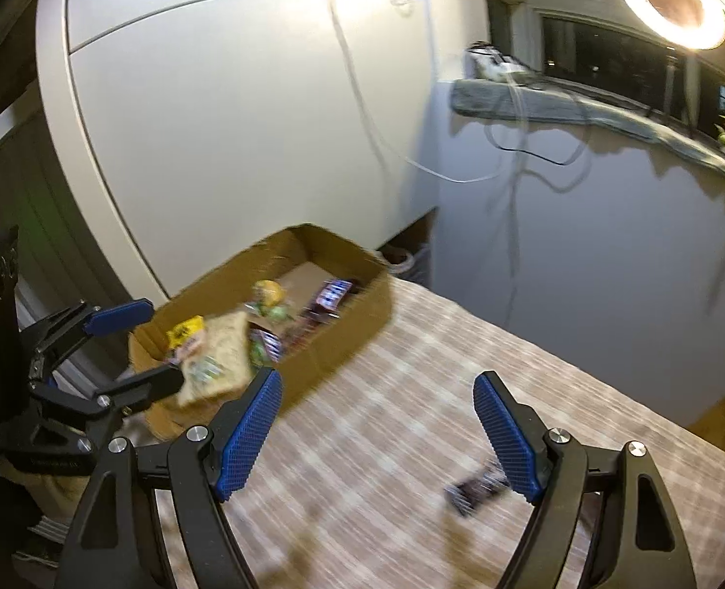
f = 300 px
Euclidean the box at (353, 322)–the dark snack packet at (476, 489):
165 mm
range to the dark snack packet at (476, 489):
165 mm
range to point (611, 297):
473 mm
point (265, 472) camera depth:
203 mm
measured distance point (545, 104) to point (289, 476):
636 mm
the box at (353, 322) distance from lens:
253 mm
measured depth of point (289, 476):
200 mm
